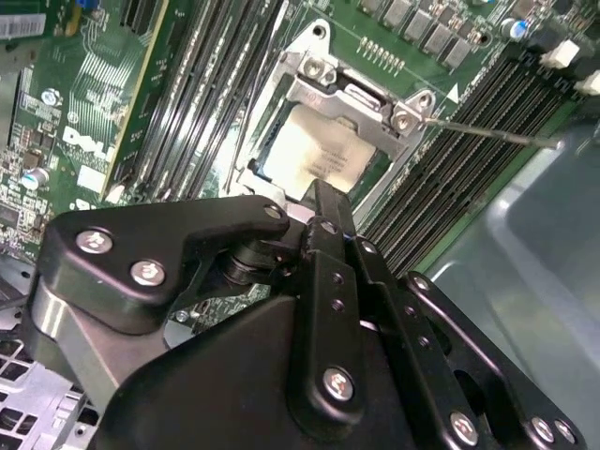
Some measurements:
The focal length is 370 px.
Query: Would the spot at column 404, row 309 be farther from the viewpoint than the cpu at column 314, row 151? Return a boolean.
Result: false
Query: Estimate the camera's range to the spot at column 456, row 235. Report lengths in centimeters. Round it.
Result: 20 centimeters
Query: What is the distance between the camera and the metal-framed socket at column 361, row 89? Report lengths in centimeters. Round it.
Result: 16 centimeters
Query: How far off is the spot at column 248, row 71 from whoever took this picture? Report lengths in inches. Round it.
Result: 6 inches
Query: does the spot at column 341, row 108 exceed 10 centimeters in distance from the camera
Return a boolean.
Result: true
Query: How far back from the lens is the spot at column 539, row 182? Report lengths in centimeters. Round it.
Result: 18 centimeters
